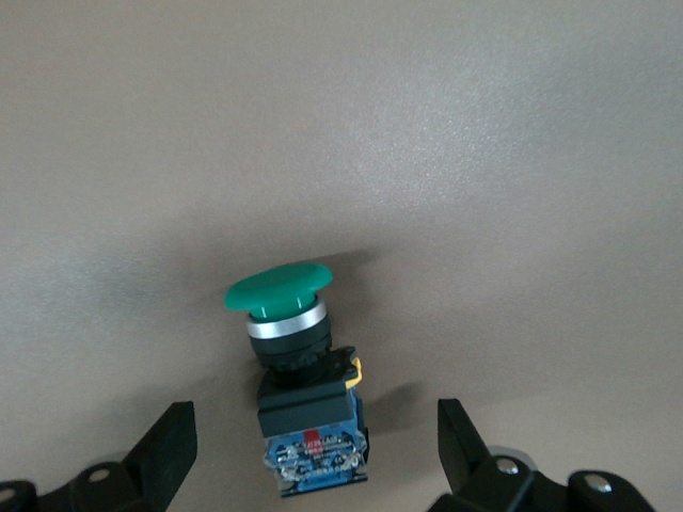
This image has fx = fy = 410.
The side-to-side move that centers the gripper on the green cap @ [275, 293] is 0.5 in to the left.
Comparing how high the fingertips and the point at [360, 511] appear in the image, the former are higher.
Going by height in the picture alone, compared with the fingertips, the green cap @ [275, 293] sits higher.
